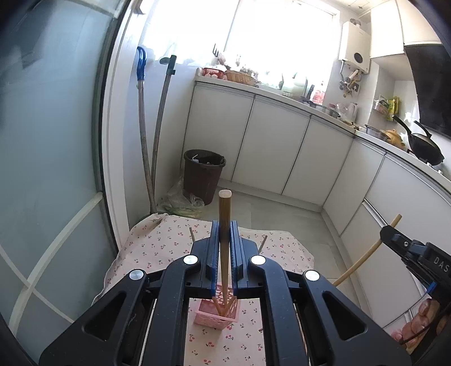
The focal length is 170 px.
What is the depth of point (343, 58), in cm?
105.8
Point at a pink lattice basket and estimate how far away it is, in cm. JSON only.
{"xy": [207, 315], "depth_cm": 23.4}
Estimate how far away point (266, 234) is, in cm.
60.2
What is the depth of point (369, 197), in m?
0.779
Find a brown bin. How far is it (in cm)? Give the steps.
Position in the image: (201, 177)
Opposite edges: (184, 169), (218, 181)
Span in the image = √((218 - 184)² + (181 - 169)²) = 36 px
Physical span ≈ 21.7 cm
Depth = focal length · physical span / span in the image = 170 · 21.7 / 36 = 102.5 cm
